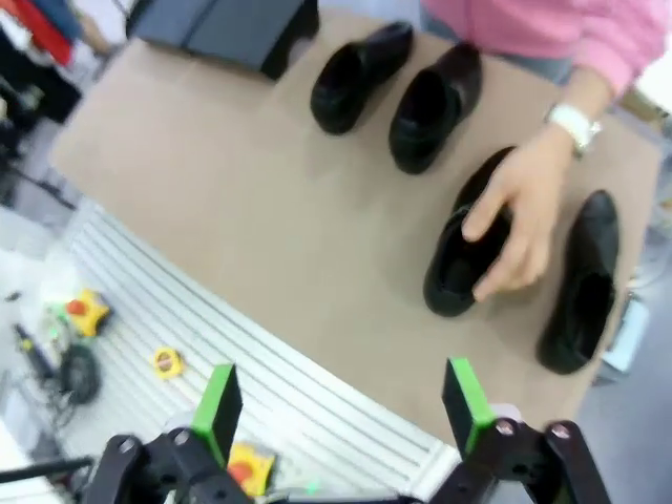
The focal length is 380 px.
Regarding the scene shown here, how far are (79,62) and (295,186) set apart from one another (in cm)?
311.7

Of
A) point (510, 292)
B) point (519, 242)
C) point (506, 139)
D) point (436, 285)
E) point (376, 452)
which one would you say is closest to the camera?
point (519, 242)

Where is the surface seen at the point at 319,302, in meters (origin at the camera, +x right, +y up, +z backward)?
(-0.022, -0.059, -0.529)

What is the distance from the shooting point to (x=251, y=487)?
0.55 meters

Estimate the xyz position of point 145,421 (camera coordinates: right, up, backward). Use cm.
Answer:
(-39.7, -33.5, -68.0)

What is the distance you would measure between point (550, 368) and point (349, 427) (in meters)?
0.35

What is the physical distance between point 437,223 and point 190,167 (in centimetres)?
42.9

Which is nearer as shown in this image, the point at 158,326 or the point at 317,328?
the point at 317,328

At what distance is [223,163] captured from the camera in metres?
0.62

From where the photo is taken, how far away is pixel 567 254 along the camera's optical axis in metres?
0.46

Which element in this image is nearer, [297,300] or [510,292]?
[510,292]

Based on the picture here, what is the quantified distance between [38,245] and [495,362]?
213.3cm

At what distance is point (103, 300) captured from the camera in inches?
30.03

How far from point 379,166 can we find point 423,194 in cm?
8.1

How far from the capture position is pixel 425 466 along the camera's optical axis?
0.57 metres

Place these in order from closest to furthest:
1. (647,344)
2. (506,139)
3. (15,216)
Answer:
(506,139)
(647,344)
(15,216)

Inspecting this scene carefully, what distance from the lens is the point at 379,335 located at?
504 mm

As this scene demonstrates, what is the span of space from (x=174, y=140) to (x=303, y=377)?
1.636 ft

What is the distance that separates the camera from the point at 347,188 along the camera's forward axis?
564 mm

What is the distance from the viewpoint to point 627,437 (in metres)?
1.09

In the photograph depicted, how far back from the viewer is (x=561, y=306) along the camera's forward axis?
415mm

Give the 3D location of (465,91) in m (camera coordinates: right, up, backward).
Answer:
(0.190, 0.246, -0.498)

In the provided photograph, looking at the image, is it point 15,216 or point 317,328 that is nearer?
point 317,328
